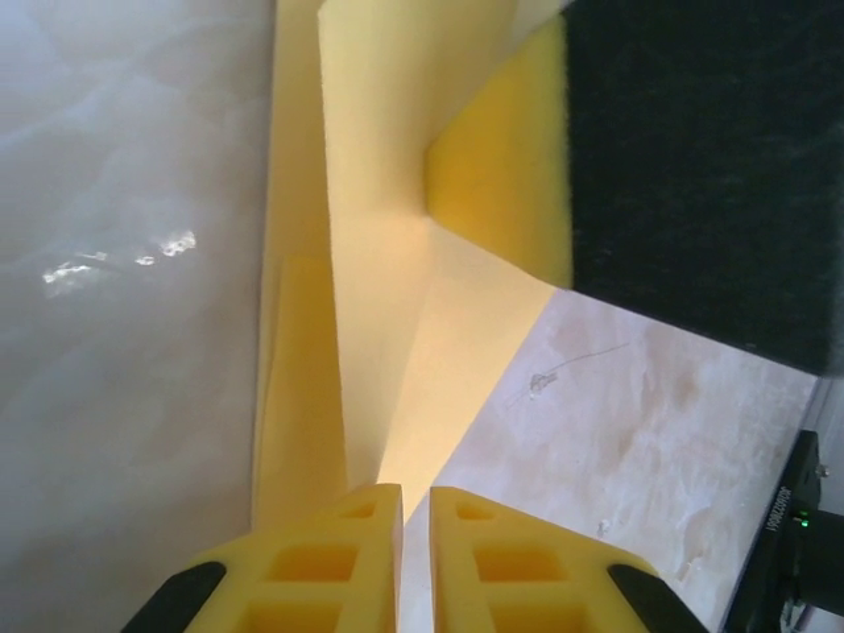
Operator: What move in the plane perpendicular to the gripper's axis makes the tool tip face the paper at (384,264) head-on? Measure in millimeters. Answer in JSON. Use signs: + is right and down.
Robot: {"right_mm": -7, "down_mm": -35}
